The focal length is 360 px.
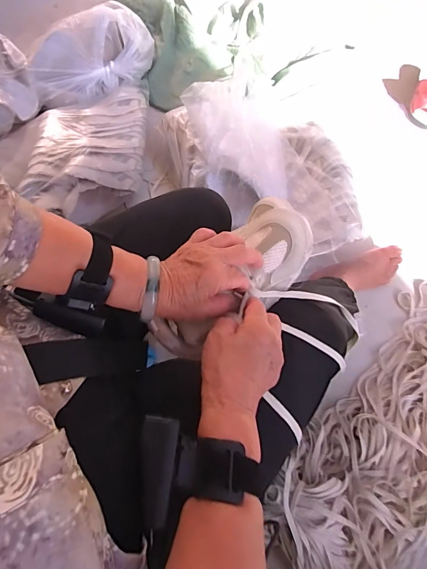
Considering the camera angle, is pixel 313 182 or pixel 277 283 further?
pixel 313 182

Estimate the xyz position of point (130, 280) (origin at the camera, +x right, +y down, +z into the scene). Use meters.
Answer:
(-0.079, -0.008, 0.325)

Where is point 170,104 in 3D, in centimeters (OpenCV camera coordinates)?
(-13.0, -53.4, 94.6)

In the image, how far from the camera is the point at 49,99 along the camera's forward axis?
836 millimetres

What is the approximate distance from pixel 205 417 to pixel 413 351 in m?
0.620

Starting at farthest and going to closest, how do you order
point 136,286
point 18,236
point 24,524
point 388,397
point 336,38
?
1. point 336,38
2. point 388,397
3. point 136,286
4. point 18,236
5. point 24,524

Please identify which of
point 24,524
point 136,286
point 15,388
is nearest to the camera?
point 24,524

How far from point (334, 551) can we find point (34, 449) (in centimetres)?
59.4

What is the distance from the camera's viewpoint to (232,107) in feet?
2.411

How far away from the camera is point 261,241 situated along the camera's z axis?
0.424 meters

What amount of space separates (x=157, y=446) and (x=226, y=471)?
0.060 metres

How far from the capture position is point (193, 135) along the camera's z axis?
2.528 feet

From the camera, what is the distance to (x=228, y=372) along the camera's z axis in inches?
12.68

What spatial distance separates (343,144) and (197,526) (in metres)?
0.982

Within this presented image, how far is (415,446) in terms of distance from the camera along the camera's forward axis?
688 mm

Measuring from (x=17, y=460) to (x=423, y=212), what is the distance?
98.8 cm

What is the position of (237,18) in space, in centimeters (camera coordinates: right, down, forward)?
(7.6, -88.4, 103.8)

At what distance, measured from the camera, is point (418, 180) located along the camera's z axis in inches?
36.97

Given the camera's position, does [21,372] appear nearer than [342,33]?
Yes

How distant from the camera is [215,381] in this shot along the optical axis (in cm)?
32.1

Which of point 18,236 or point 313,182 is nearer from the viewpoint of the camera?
point 18,236

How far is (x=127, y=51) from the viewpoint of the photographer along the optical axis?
0.800 meters

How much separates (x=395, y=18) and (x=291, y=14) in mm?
351
